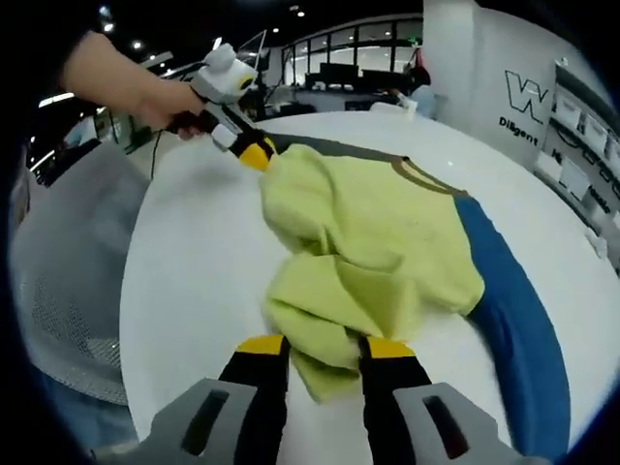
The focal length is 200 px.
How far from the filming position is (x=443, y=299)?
0.409 ft

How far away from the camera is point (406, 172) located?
0.283 m

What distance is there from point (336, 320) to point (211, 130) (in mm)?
258

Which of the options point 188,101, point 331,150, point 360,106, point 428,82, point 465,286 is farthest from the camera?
point 360,106

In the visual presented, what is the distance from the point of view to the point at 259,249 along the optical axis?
0.179m

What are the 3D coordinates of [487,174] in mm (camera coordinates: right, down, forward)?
(389, -157, 343)

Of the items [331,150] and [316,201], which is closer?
[316,201]

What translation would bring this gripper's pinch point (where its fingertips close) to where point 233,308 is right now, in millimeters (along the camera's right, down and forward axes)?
(-76, -6, 9)

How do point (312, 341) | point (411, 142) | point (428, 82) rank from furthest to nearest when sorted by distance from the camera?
point (428, 82), point (411, 142), point (312, 341)

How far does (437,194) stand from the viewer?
23.9 cm

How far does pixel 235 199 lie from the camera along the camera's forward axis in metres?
0.240

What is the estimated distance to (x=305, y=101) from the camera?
2.286 metres

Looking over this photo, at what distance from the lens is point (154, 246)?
0.593ft

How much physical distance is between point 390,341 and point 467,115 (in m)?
2.791

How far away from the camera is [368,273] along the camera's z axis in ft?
0.404

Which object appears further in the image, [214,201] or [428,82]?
[428,82]

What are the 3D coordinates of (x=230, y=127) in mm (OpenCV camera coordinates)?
(-112, -142, 206)

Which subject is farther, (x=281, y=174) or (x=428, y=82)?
(x=428, y=82)

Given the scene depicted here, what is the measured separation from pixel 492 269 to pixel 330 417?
7.43 inches

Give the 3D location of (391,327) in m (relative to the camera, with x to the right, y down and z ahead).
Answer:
(0.041, 0.049, 0.107)

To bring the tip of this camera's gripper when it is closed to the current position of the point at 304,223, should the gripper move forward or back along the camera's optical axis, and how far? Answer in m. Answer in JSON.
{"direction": "forward", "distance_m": 0.042}

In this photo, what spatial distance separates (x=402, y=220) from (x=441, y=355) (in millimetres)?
134

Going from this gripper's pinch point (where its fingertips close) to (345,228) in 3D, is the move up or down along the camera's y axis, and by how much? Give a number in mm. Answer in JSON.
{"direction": "up", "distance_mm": 67}

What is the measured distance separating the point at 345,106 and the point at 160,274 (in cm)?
231.0

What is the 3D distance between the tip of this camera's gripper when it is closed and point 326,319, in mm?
24

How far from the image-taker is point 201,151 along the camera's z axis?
0.404 m

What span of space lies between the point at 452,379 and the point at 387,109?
2140mm
